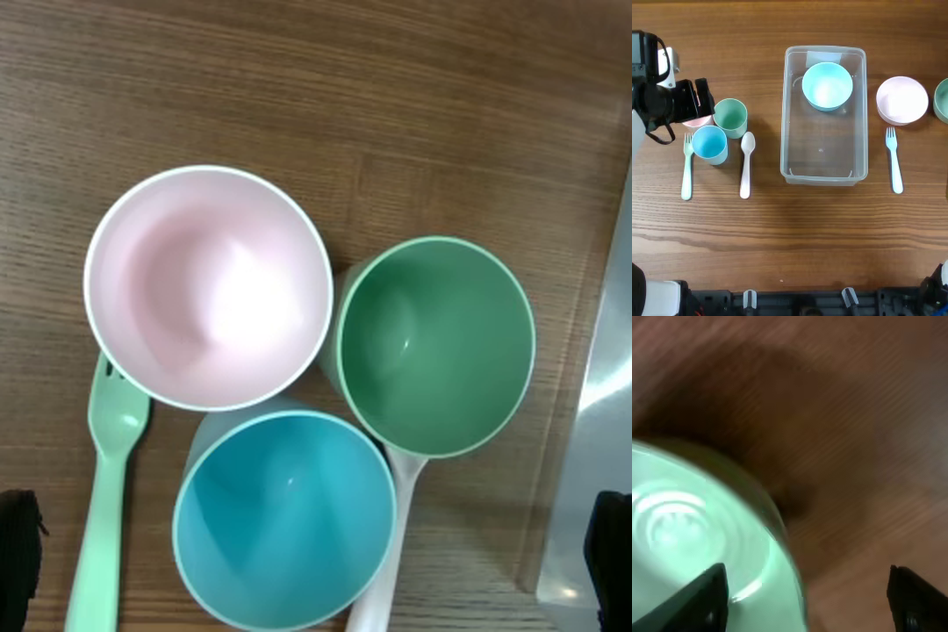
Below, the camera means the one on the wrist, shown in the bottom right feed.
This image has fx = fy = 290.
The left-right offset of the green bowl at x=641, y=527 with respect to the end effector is 0.081 meters to the left.
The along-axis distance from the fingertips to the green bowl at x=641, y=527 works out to 0.037 meters.
